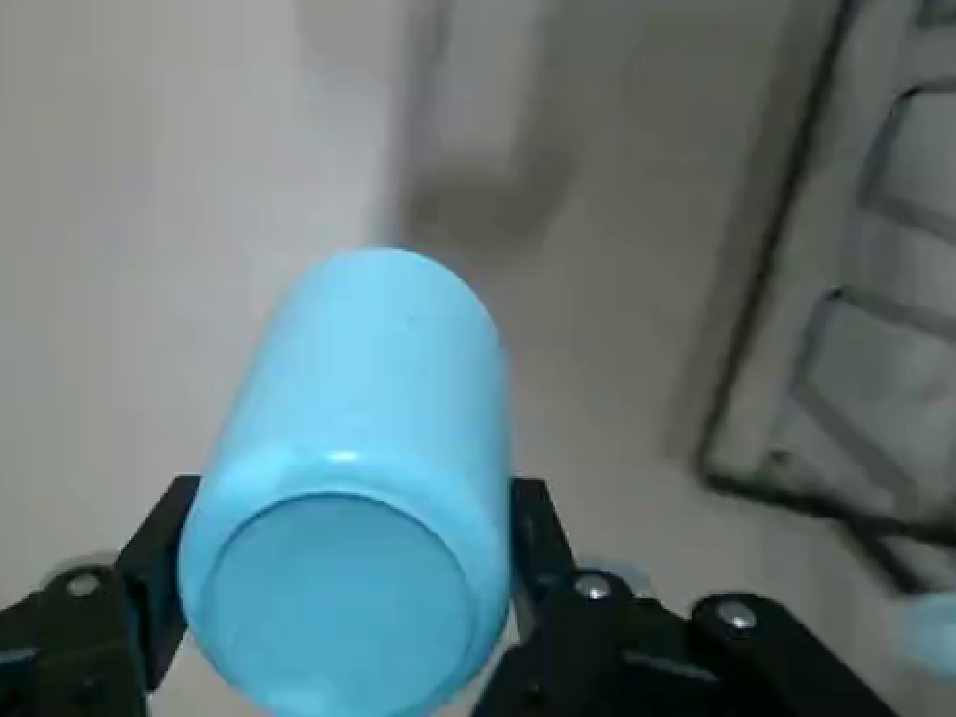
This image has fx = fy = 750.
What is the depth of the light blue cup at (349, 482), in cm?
12.8
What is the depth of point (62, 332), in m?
0.343
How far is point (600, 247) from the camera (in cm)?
31.6
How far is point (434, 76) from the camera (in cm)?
30.8
